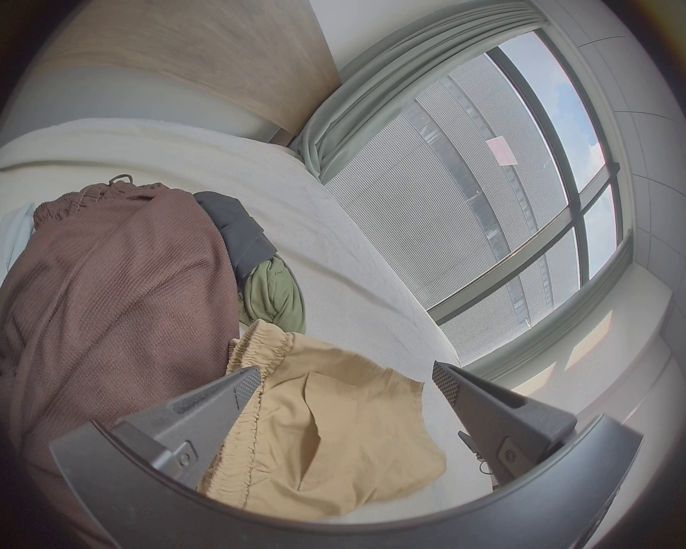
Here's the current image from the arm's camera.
Can you see whether the spot at pixel <408, 355> or the spot at pixel <417, 222> is farther from the camera?
=> The spot at pixel <417, 222>.
Can you see whether the spot at pixel <297, 356> or the spot at pixel <436, 328> is farther from the camera?
=> The spot at pixel <436, 328>.
Can you see whether the spot at pixel <276, 142> or the spot at pixel <406, 230> is farther from the camera?
=> The spot at pixel <406, 230>.
What is the Euclidean distance between the spot at pixel <417, 222> and the spot at pixel <276, 142>?
=> 1.007 metres.
Depth to the spot at pixel <442, 376>, please.
=> 0.082 metres.
If I drew a straight line from the spot at pixel <297, 356> to the spot at pixel <408, 355>, how long would it be?
=> 0.514 metres.
